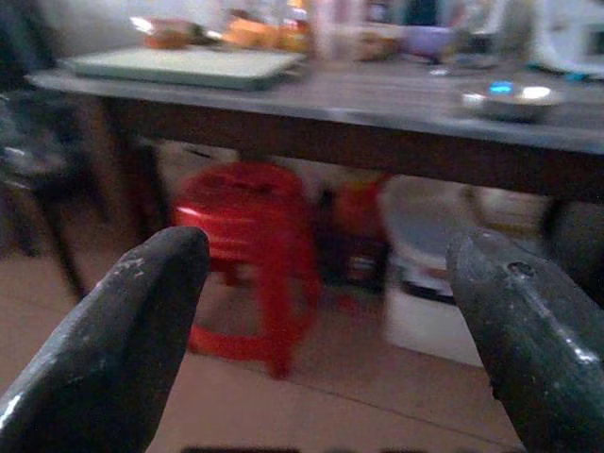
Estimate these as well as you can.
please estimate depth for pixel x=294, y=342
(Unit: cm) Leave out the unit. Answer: 101.9
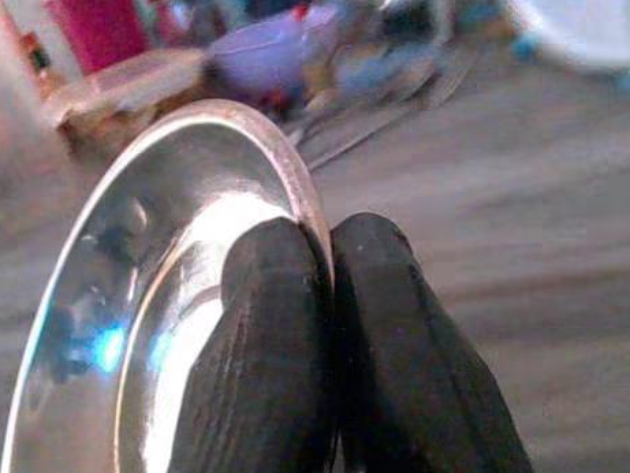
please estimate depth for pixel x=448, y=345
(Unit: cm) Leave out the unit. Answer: 6.6
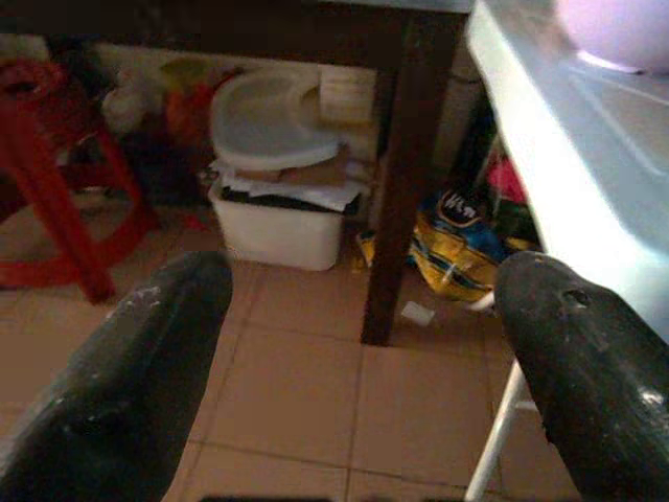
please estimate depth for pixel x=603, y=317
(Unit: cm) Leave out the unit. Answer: 7.0
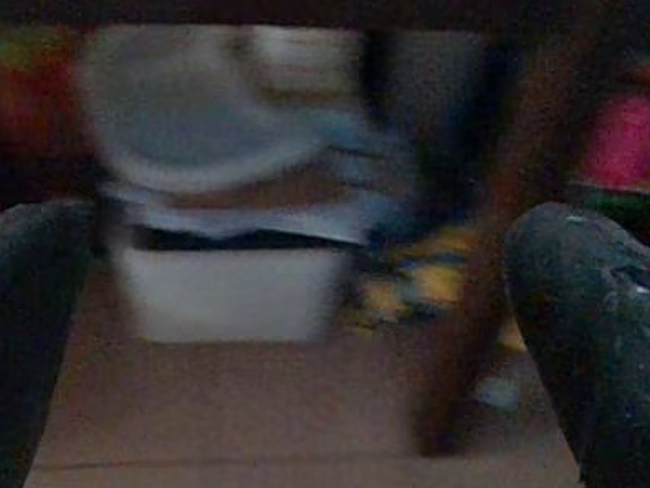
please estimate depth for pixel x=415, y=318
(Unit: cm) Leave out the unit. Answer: 105.2
